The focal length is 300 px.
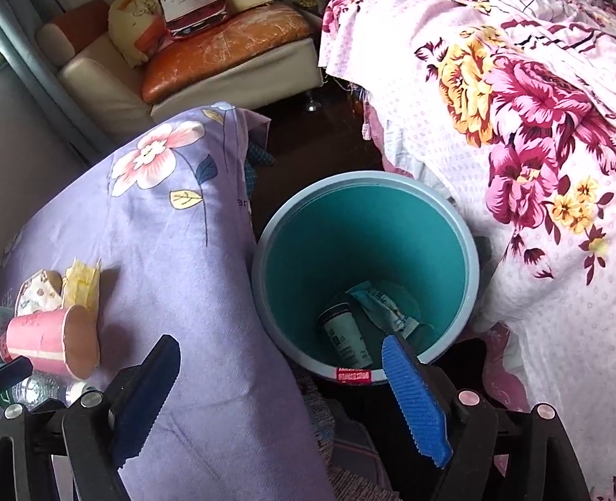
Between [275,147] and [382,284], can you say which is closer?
[382,284]

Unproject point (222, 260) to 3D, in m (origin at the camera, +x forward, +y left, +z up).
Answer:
(0.266, 0.078, -0.009)

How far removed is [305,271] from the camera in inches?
16.20

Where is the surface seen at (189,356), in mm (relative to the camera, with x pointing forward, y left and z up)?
(223, 96, -87)

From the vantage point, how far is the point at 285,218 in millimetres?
344

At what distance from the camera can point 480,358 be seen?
0.457m

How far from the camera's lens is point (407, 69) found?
0.336 meters

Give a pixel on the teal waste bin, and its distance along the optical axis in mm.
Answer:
(472,267), 262 mm

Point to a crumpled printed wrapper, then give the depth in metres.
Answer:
(384, 308), 0.483 metres

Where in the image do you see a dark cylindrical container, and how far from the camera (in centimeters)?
(338, 335), 45.8 centimeters

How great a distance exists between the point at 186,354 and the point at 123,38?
132.9cm

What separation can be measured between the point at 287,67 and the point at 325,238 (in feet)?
2.673

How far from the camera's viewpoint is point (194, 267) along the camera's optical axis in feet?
0.871

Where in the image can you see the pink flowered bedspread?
(556, 164)

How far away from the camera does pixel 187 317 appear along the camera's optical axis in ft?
0.792

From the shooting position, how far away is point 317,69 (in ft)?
3.174

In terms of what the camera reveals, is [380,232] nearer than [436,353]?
No

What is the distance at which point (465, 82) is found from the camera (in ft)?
0.828

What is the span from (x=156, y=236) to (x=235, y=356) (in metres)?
0.170

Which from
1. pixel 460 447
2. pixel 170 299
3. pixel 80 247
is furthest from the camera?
pixel 80 247

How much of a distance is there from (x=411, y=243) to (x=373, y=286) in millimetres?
145
